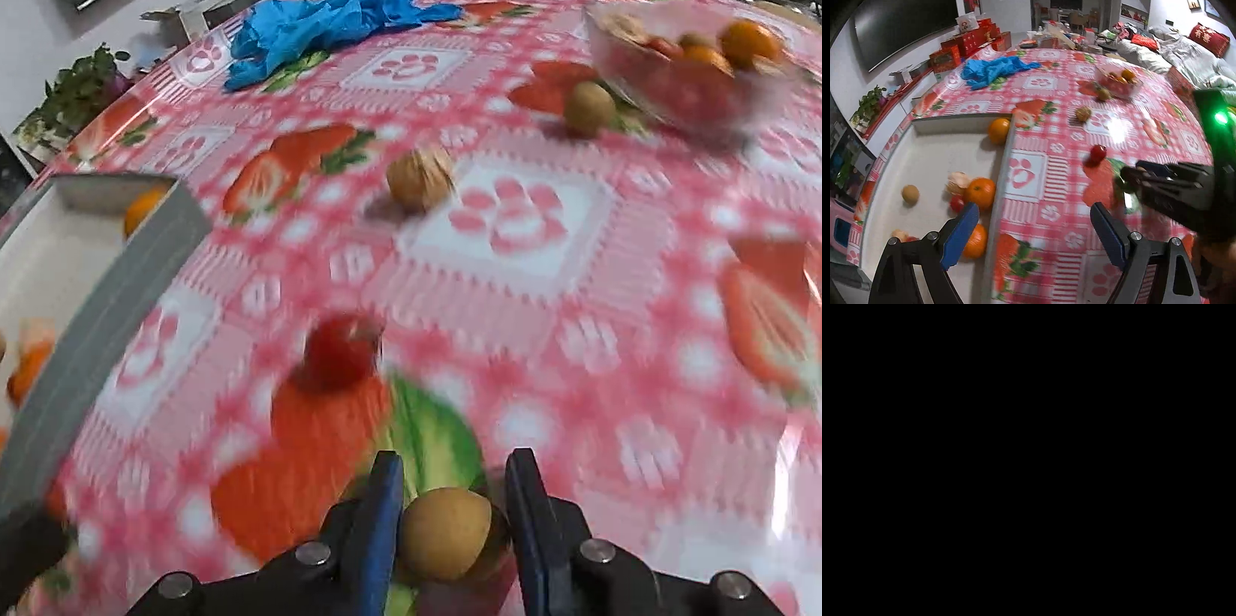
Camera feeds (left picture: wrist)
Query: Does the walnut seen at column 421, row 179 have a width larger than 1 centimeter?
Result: yes
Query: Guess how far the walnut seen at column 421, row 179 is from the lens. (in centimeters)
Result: That's 17.4 centimeters.
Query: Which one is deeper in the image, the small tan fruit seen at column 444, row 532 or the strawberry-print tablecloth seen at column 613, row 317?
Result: The more distant is the strawberry-print tablecloth.
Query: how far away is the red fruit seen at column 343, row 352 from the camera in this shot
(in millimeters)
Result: Approximately 142 millimeters.
